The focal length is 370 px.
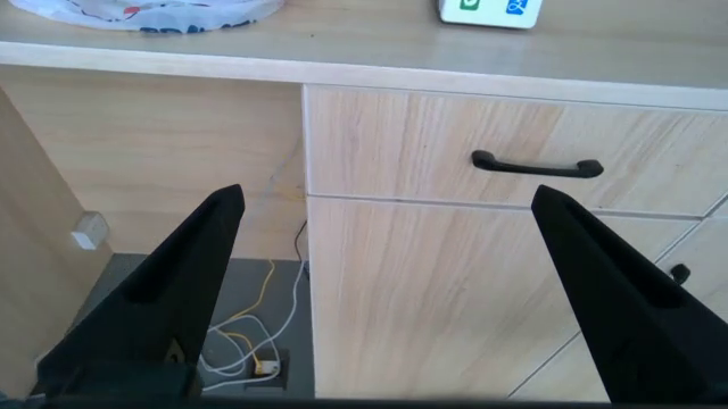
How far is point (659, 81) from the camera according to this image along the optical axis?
1.017 ft

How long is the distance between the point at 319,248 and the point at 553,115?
0.284 metres

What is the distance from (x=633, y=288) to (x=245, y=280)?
1.284m

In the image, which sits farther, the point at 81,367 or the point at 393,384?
the point at 393,384

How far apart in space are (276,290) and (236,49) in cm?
103.6

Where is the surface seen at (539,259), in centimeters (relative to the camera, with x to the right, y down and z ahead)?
(21.5, 5.6, 47.3)

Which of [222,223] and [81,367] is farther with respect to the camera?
[222,223]

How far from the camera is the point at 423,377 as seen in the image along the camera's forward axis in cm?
78.1

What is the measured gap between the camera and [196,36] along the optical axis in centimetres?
31.7

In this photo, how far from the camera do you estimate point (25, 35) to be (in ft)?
0.969

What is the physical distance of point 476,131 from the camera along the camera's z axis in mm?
333

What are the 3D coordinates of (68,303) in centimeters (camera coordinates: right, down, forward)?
(-87.3, 26.1, 111.2)

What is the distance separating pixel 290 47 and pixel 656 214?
0.412 m

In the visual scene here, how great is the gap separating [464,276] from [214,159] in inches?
30.50

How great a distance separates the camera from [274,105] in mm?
881

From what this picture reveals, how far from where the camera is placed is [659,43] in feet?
1.225

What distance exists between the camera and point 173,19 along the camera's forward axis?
0.314 meters

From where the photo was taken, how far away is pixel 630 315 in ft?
0.276

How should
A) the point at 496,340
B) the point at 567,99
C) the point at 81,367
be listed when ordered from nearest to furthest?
the point at 81,367 < the point at 567,99 < the point at 496,340

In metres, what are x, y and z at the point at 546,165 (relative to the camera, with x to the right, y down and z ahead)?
(0.171, -0.047, 0.360)

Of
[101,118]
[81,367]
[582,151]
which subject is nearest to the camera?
[81,367]

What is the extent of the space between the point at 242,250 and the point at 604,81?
1193 mm
